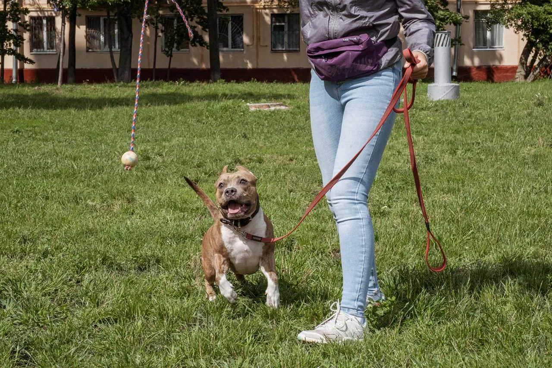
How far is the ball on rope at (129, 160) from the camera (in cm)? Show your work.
Edge pixels: (129, 150), (129, 170)
Physical span ≈ 15.0 cm
Span in pixels = 170 - 150 = 20 px
Focal length ≈ 660 px
Depth = focal length × physical span / span in pixels = 660 × 15.0 / 20 = 495.0 cm
